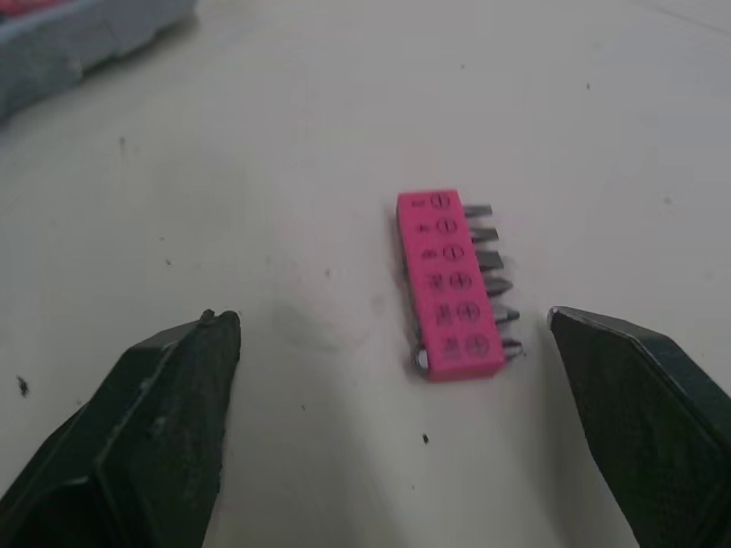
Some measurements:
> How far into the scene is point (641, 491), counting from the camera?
It's 6.7 cm away.
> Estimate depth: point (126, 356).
Estimated at 6.7 cm.
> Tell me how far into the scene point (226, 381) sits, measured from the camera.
Somewhere near 9.3 cm.
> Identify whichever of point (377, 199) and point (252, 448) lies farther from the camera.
It's point (377, 199).
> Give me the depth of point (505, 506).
Somewhere near 8.5 cm.
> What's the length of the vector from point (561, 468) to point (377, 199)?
It's about 7.7 cm.
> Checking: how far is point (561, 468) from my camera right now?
That's 8.9 cm.
